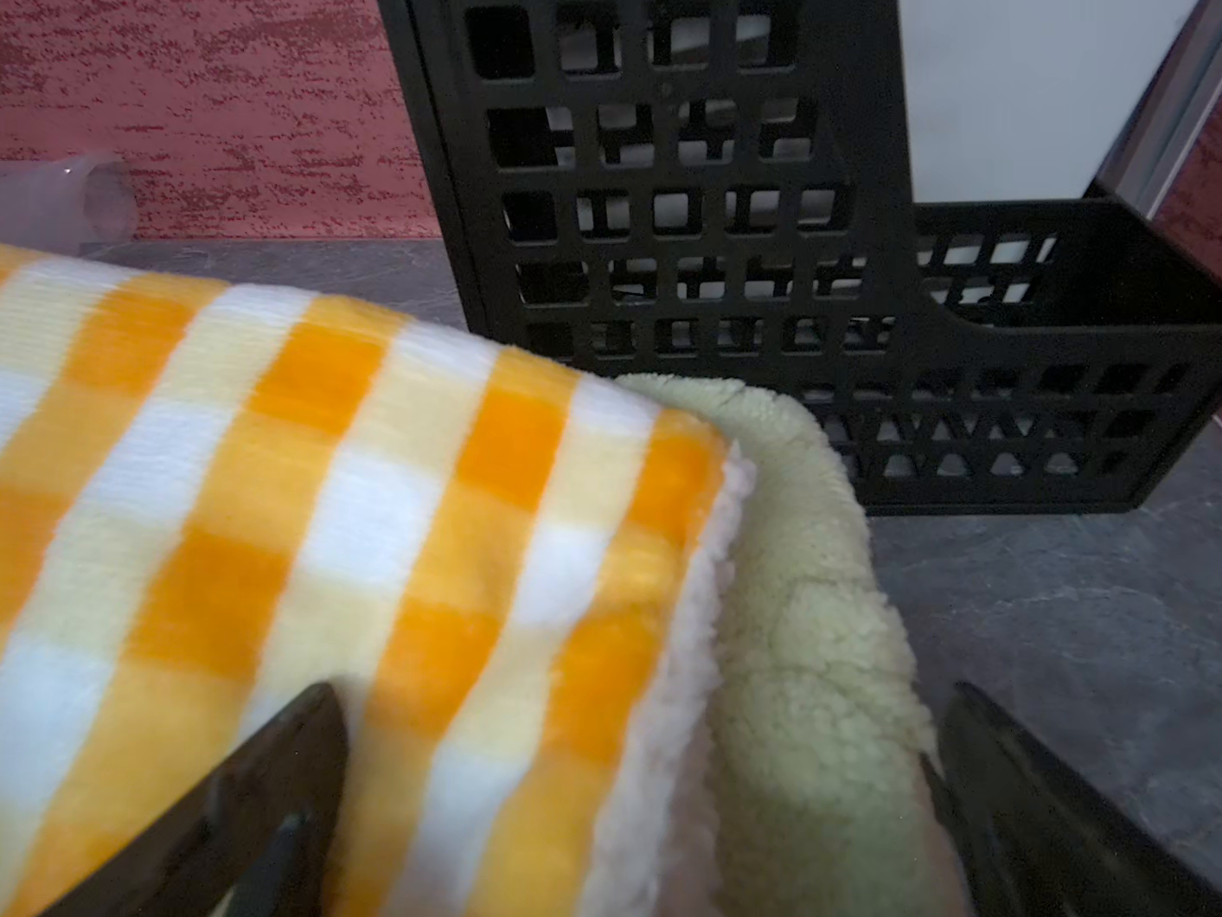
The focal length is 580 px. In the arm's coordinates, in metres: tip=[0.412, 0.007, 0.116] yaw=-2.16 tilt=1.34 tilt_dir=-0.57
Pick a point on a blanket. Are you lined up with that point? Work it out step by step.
Blanket: pixel (178, 497)
Spot straight below the gripper: (648, 726)
Offset right in the picture ≈ -0.076 m
Offset up in the picture ≈ 0.022 m
Picture right, in the arm's axes = (cos(yaw), sin(yaw)) = (cos(-2.16), sin(-2.16)) = (-0.556, -0.831)
Picture up, in the arm's axes = (-sin(yaw), cos(yaw)) = (0.831, -0.556)
Move = offset right × picture right + offset up × picture up = -0.076 × (-0.556, -0.831) + 0.022 × (0.831, -0.556) = (0.061, 0.051) m
New position = tip + move = (0.412, 0.007) + (0.061, 0.051) = (0.473, 0.058) m
Distance to move = √(0.061² + 0.051²) = 0.080 m
Lined up (within 0.02 m)? 0.080 ≥ 0.02, so no
